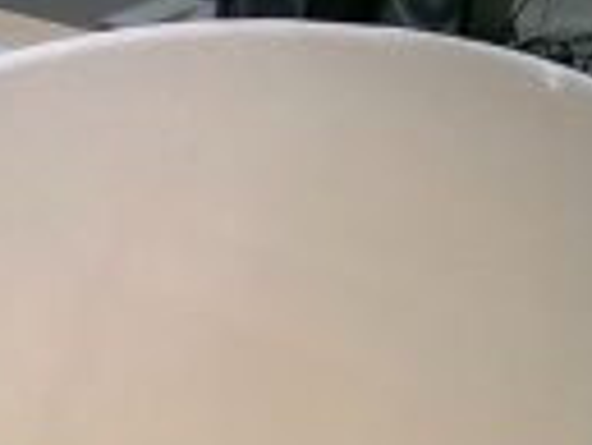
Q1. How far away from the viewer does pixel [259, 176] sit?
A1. 11.5 centimetres

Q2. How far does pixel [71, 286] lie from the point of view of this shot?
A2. 10.8 centimetres

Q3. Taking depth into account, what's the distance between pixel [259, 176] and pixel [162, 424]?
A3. 3.1 centimetres

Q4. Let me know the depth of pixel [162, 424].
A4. 11.4 centimetres

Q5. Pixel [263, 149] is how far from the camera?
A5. 11.4 centimetres

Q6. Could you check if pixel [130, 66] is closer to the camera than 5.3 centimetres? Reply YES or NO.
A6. NO

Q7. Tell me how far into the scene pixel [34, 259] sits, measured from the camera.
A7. 10.4 centimetres

